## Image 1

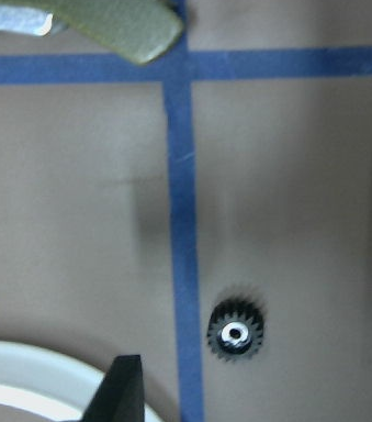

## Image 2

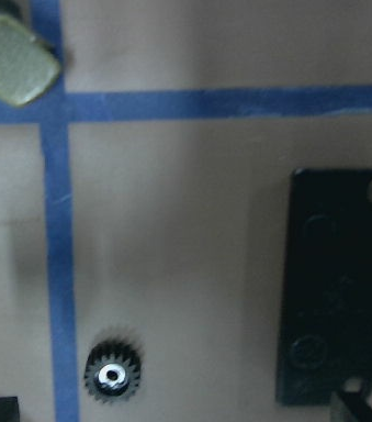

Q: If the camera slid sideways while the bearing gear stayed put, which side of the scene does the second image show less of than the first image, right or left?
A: left
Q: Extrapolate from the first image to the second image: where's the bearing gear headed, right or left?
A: left
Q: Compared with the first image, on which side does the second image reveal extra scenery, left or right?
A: right
